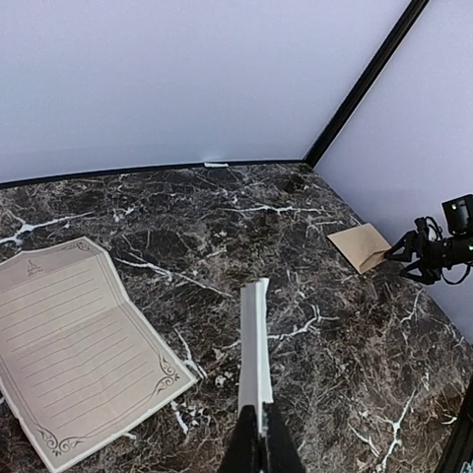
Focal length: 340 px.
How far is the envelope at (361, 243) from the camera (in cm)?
80.6
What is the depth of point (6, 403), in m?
0.237
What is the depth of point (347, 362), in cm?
48.6
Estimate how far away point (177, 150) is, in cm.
64.0
